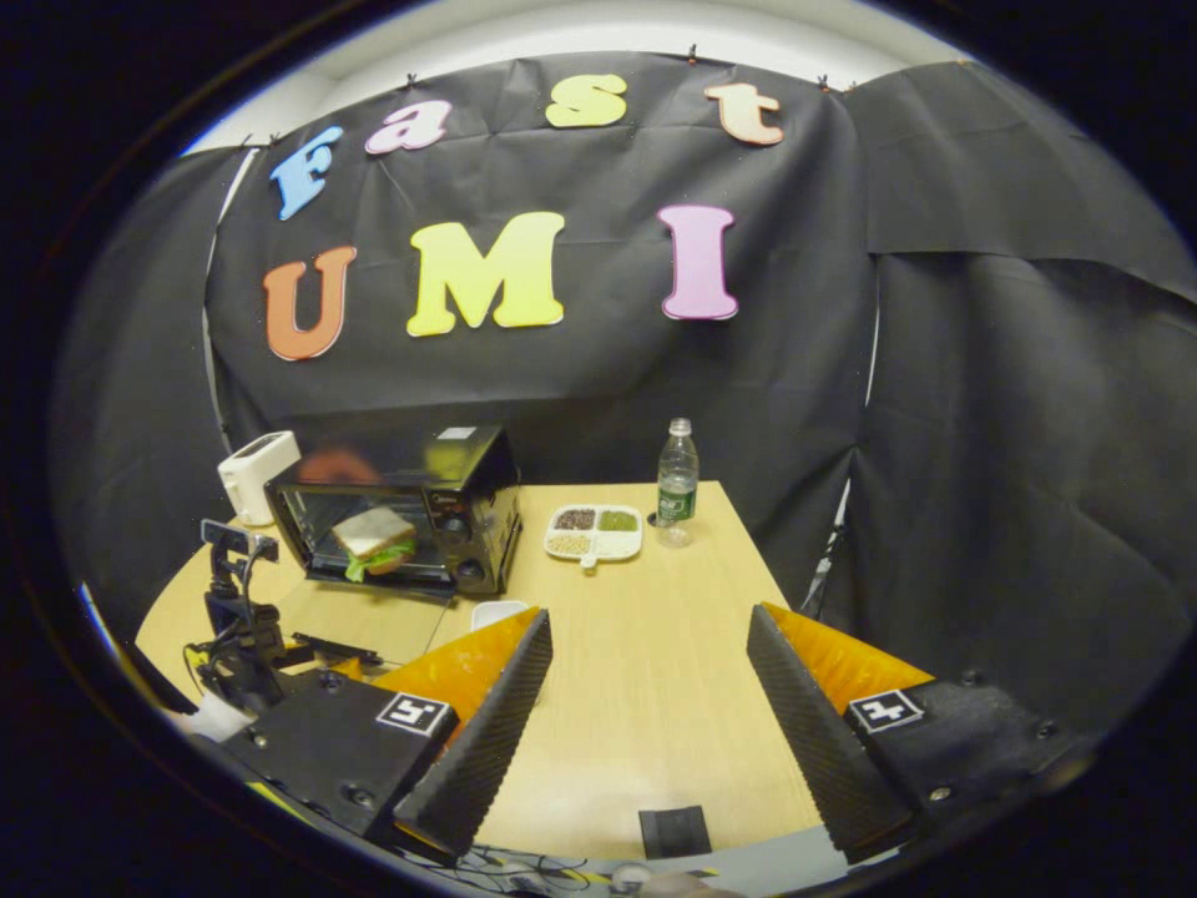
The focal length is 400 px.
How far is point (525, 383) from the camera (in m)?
0.794
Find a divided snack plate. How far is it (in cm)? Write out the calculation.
Location: (576, 538)
Edges: (545, 534), (641, 539)
Apparent span = √((641 - 545)² + (539 - 534)²) = 96 px
True span ≈ 15.8 cm
Depth = focal length · true span / apparent span = 400 · 15.8 / 96 = 65.8 cm
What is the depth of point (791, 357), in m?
0.789
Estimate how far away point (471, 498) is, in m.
0.435
